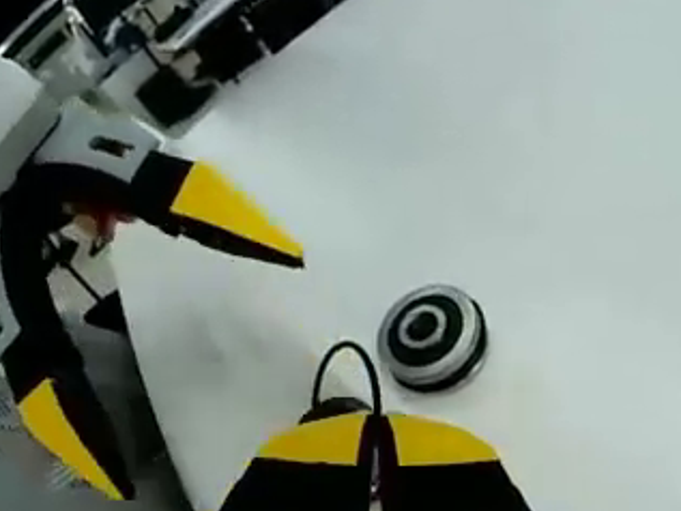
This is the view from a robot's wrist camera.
How much distance separates the camera from the spot at pixel (x=239, y=348) (inches)? 9.8 inches
For this photo, is the spot at pixel (x=153, y=383) or the spot at pixel (x=147, y=106) closer to the camera? The spot at pixel (x=153, y=383)
closer one? the spot at pixel (x=475, y=260) / the spot at pixel (x=256, y=247) The spot at pixel (x=256, y=247)
What's the range from the camera to the spot at pixel (x=630, y=348) (inches)? 5.4 inches
The spot at pixel (x=400, y=110) is how far from the camera (inches)? 12.4 inches
